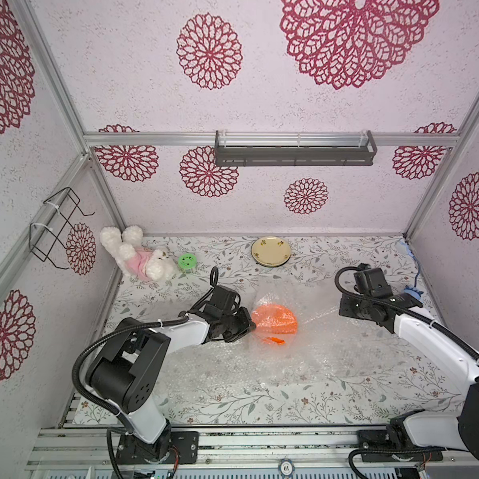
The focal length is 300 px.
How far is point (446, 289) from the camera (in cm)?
106.3
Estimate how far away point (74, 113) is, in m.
0.869
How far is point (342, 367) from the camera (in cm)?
88.6
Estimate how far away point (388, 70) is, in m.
0.814
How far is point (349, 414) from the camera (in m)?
0.808
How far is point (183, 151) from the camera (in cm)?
99.8
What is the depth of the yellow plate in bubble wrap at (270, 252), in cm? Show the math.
True size ≈ 16.3 cm
Endpoints: (249, 252), (291, 252)
Size in pixels = 291 - 249 = 42 px
Distance = focal length * true size / size in pixels = 300 * 16.3 / 42 = 116.4 cm
